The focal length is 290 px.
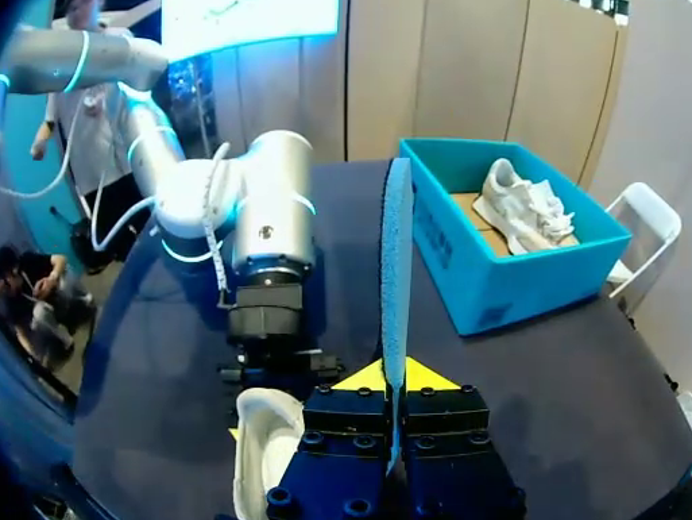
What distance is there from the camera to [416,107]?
1.924 meters

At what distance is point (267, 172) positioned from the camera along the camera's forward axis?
0.316 meters

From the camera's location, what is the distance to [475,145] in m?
0.539

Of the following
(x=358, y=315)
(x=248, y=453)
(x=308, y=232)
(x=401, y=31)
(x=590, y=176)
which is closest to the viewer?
(x=248, y=453)

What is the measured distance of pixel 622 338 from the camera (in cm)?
29.2

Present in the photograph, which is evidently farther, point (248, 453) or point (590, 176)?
point (590, 176)

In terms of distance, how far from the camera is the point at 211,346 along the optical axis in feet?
1.194

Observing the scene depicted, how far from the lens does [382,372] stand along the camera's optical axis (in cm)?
10.3

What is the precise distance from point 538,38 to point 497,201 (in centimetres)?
211.4

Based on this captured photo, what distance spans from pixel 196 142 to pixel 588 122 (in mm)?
3097

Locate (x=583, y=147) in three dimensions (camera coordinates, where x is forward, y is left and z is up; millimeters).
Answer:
(1665, -1992, 987)

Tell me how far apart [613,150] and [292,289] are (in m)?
1.763

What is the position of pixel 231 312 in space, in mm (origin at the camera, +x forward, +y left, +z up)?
(227, 99, -44)

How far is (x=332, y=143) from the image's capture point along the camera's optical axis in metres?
1.768

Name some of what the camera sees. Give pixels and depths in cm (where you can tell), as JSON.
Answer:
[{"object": "shoe", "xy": [263, 442], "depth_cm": 23.7}, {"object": "insole", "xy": [394, 234]}]

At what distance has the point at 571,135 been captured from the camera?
1.662 metres

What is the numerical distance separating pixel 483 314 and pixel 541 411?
15.4 centimetres

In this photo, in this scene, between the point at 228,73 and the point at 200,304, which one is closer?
the point at 200,304
